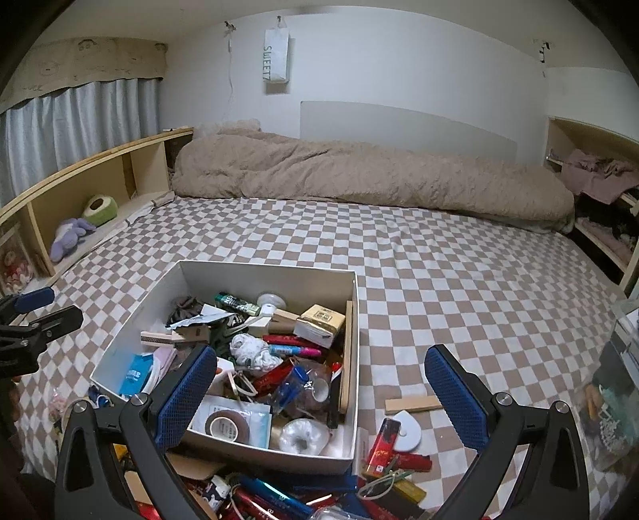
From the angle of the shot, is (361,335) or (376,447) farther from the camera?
(361,335)

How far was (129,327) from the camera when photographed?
25.5 centimetres

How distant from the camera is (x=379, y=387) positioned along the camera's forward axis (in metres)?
0.317

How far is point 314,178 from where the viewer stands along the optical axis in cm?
89.3

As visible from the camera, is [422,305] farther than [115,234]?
No

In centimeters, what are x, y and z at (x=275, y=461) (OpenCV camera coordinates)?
(-4.1, 16.5, 17.1)

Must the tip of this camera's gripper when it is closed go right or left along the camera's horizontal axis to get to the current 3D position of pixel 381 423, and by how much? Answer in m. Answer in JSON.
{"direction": "right", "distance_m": 0.076}

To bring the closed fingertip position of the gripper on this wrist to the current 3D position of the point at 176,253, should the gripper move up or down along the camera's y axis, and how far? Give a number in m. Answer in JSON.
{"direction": "up", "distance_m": 0.095}

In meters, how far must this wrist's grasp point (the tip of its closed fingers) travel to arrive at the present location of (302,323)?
0.184

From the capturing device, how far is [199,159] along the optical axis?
88.2cm

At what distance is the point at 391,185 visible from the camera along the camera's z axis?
0.833 metres

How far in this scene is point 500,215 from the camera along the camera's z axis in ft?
2.508

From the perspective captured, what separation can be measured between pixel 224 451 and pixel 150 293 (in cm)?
25.1

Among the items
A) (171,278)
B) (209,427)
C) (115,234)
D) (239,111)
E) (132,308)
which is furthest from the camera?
(239,111)

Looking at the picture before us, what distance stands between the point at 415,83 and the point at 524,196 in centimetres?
70.3

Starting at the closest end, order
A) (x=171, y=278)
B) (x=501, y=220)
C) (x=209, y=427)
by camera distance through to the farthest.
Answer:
1. (x=209, y=427)
2. (x=171, y=278)
3. (x=501, y=220)

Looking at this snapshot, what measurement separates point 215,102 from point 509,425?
4.814ft

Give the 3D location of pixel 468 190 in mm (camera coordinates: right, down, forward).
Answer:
(549, -317, 766)

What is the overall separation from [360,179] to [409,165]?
0.205 metres

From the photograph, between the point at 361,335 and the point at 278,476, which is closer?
the point at 278,476

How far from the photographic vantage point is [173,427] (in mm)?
62

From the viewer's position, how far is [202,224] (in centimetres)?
72.9

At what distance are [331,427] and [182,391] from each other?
0.722ft

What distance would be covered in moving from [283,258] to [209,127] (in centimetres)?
90.7

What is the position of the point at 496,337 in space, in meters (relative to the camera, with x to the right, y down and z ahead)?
(0.333, 0.119, 0.374)

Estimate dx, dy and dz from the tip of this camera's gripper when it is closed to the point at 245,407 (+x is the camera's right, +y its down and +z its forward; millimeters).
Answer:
(-83, 103, 97)

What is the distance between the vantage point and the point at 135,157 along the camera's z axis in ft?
2.742
